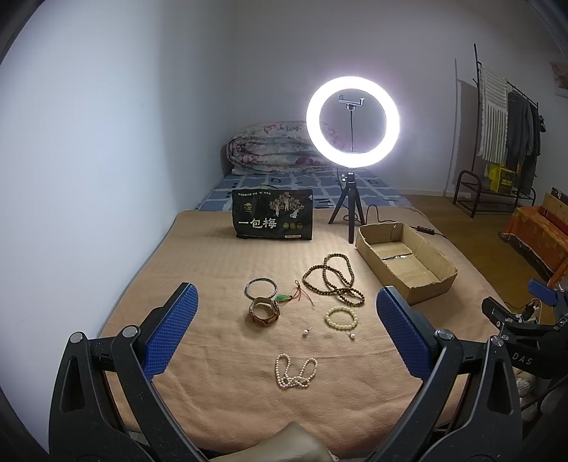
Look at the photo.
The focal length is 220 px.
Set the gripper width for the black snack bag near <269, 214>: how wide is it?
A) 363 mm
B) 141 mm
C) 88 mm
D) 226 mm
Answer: B
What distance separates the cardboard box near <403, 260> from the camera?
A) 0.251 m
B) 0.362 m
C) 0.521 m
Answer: C
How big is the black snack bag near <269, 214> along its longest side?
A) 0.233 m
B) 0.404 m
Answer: A
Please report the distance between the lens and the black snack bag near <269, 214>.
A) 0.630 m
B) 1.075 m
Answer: A
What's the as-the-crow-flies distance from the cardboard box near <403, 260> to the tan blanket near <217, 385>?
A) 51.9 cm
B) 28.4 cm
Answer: A
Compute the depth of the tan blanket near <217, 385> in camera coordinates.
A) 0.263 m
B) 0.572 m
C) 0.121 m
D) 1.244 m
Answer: A
